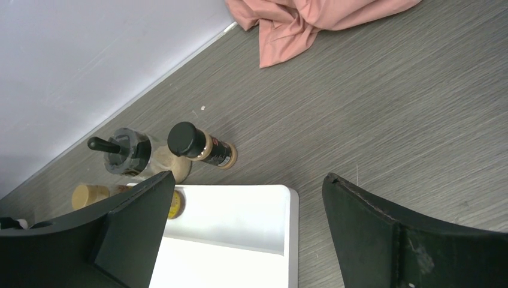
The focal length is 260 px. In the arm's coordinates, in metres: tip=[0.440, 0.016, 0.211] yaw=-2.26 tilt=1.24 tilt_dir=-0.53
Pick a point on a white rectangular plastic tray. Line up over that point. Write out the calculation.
White rectangular plastic tray: at (230, 242)
Going straight down, the gripper lands at: (317, 208)
Gap right in the image: about -0.120 m
Gap up in the image: about -0.039 m
Image right, in the arm's axes = (cos(yaw), sin(yaw)) = (cos(-2.26), sin(-2.26)) = (-0.636, -0.772)
Image up, in the arm's axes = (-sin(yaw), cos(yaw)) = (0.772, -0.636)
Move = gap right * image right + gap up * image up = -0.120 * (-0.636, -0.772) + (-0.039) * (0.772, -0.636) = (0.046, 0.117) m
New position = tip + move = (0.440, 0.016) + (0.046, 0.117) = (0.486, 0.133) m
Length of the move = sqrt(0.046^2 + 0.117^2) = 0.126 m
Lined up already (within 0.02 m)? 0.126 >= 0.02, so no
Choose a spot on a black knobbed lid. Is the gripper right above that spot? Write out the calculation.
Black knobbed lid: at (126, 149)
Going straight down, the gripper lands at: (317, 208)
Gap right in the image: about -0.205 m
Gap up in the image: about 0.072 m
Image right, in the arm's axes = (cos(yaw), sin(yaw)) = (cos(-2.26), sin(-2.26)) = (-0.636, -0.772)
Image up, in the arm's axes = (-sin(yaw), cos(yaw)) = (0.772, -0.636)
Move = gap right * image right + gap up * image up = -0.205 * (-0.636, -0.772) + 0.072 * (0.772, -0.636) = (0.186, 0.112) m
New position = tip + move = (0.440, 0.016) + (0.186, 0.112) = (0.626, 0.128) m
Length of the move = sqrt(0.186^2 + 0.112^2) = 0.217 m
Lined up (within 0.02 m)? 0.217 >= 0.02, so no
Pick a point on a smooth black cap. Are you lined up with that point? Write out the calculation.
Smooth black cap: at (186, 137)
Going straight down, the gripper lands at: (317, 208)
Gap right in the image: about -0.117 m
Gap up in the image: about 0.075 m
Image right, in the arm's axes = (cos(yaw), sin(yaw)) = (cos(-2.26), sin(-2.26)) = (-0.636, -0.772)
Image up, in the arm's axes = (-sin(yaw), cos(yaw)) = (0.772, -0.636)
Move = gap right * image right + gap up * image up = -0.117 * (-0.636, -0.772) + 0.075 * (0.772, -0.636) = (0.132, 0.043) m
New position = tip + move = (0.440, 0.016) + (0.132, 0.043) = (0.572, 0.059) m
Length of the move = sqrt(0.132^2 + 0.043^2) = 0.139 m
Lined up (within 0.02 m)? 0.139 >= 0.02, so no
